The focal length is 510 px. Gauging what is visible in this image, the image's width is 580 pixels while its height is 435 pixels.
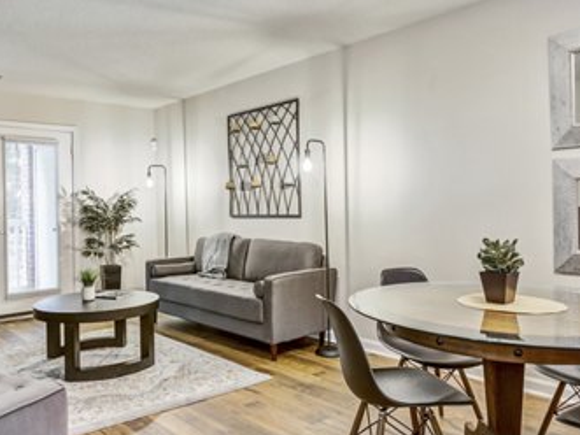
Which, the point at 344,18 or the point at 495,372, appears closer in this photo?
the point at 495,372

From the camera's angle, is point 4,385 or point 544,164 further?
point 544,164

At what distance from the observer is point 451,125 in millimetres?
3644

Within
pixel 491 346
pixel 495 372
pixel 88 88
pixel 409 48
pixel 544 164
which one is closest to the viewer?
pixel 491 346

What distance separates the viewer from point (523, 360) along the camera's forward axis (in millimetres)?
1582

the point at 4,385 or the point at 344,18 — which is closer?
the point at 4,385

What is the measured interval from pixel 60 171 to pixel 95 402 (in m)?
3.54

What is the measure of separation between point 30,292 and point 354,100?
402cm

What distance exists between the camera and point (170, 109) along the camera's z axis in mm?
6376

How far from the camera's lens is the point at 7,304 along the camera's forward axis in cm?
529

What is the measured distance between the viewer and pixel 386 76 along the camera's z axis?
4.04m

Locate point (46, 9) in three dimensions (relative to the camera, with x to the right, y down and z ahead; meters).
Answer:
(-1.61, -1.36, 3.34)

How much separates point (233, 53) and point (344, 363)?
327cm

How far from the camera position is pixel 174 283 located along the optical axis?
4.87m

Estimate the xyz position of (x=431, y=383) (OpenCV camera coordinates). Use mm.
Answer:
(553, 652, 2010)

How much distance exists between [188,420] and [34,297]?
357cm

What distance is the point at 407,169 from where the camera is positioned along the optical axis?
390 cm

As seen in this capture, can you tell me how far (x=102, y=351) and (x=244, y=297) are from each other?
120cm

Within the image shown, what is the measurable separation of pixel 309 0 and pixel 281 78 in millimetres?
1558

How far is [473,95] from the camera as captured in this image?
11.6ft

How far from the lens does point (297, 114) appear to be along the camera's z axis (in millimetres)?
4747

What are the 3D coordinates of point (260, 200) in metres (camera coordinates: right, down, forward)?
(-0.31, -0.16, 5.19)

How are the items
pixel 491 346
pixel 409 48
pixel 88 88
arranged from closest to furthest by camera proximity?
1. pixel 491 346
2. pixel 409 48
3. pixel 88 88
